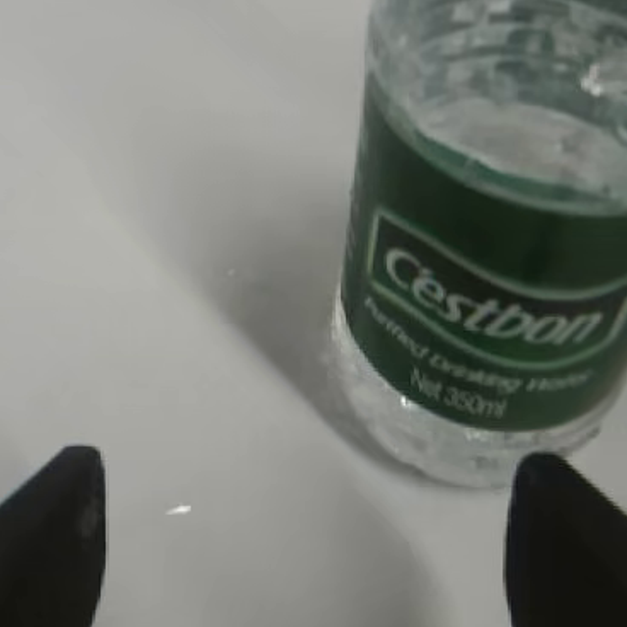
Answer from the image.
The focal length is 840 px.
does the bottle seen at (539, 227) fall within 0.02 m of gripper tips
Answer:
no
